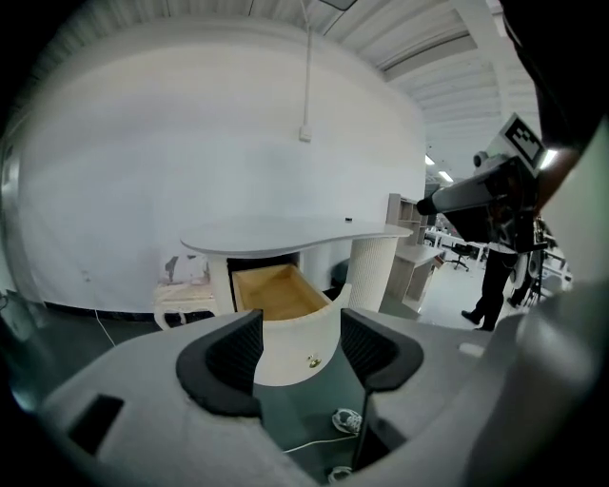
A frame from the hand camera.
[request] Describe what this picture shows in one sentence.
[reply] A wide-angle view past a gripper's two black ribbed jaws shows a white desk with a curved top and an open drawer against a white wall, with an office area and a person's legs off to the right.
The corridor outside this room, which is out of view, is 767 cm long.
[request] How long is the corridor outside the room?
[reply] The corridor outside the room is 767 cm long.
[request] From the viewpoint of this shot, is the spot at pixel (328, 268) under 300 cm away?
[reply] yes
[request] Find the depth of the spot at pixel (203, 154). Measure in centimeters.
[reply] 64.7
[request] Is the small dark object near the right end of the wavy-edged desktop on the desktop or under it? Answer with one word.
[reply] On
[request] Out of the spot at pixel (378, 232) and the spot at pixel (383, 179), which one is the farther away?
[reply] spot at pixel (383, 179)
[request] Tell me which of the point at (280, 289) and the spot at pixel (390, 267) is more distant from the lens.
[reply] spot at pixel (390, 267)
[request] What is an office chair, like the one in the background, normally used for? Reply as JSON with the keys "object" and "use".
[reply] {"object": "office chair", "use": "sitting on, usually while working at a desk"}
